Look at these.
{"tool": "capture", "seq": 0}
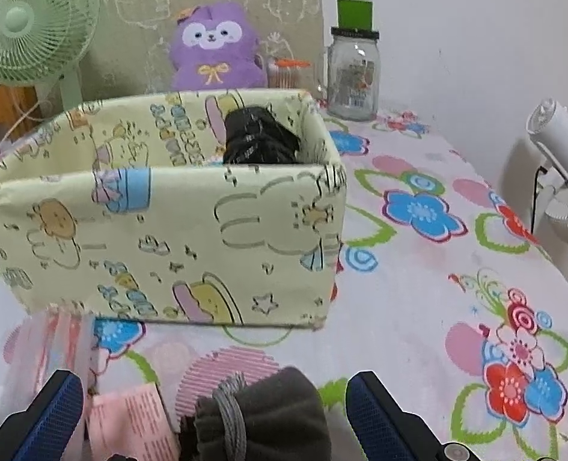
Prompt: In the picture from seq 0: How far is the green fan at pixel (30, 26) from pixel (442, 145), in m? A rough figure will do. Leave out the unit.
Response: 0.57

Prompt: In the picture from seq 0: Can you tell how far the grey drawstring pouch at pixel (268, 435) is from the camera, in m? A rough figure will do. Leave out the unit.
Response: 0.12

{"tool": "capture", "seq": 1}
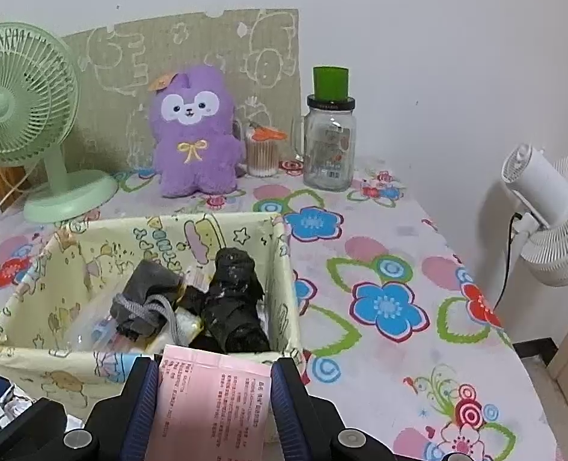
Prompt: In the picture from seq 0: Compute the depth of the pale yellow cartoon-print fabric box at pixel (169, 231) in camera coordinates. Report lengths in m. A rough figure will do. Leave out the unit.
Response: 0.16

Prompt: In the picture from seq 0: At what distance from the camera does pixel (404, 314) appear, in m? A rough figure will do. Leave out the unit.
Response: 0.22

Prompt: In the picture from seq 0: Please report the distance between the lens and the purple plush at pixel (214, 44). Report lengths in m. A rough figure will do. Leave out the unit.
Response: 0.50

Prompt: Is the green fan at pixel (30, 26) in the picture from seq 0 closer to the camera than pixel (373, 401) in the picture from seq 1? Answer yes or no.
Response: no

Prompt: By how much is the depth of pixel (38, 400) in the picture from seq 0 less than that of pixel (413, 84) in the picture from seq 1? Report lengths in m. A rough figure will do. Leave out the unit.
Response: 0.56

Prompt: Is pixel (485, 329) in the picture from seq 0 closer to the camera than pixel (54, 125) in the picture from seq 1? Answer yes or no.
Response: yes

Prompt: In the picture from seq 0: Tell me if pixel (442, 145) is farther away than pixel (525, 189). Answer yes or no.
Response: no

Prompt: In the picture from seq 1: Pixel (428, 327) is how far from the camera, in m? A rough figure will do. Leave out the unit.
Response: 0.33

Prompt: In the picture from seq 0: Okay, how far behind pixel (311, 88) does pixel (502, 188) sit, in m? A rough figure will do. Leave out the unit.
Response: 0.17

